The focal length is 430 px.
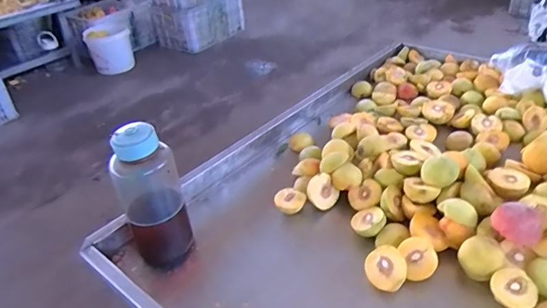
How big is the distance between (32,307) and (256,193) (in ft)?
2.603

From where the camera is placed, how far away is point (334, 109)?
1126 millimetres

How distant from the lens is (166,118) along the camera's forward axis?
2.055 metres

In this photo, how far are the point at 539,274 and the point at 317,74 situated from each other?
68.92 inches

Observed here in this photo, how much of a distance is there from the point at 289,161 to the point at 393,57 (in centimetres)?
52.6

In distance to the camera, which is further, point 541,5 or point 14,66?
point 14,66

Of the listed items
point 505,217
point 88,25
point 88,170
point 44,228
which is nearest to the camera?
point 505,217

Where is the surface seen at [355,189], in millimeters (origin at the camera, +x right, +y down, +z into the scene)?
(156, 66, 817)

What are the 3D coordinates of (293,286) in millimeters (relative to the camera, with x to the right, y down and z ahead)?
(35, 215, 725)

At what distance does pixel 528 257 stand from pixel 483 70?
64.0cm

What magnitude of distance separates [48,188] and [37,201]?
0.060m

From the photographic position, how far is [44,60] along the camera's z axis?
7.994 ft

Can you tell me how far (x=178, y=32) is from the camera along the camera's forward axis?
2629mm

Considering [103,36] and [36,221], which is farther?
[103,36]

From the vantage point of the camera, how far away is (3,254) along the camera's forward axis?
4.371ft

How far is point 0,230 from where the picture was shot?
1.432m

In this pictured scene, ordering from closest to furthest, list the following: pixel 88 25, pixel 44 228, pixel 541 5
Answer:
pixel 541 5 < pixel 44 228 < pixel 88 25

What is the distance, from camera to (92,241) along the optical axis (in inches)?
29.99

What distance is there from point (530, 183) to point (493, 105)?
351 mm

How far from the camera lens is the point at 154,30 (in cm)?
260.5

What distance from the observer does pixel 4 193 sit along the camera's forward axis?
159.6 cm

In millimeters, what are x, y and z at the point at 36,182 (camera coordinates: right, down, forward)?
(-845, 99, 1625)

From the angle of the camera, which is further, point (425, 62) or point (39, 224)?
point (39, 224)
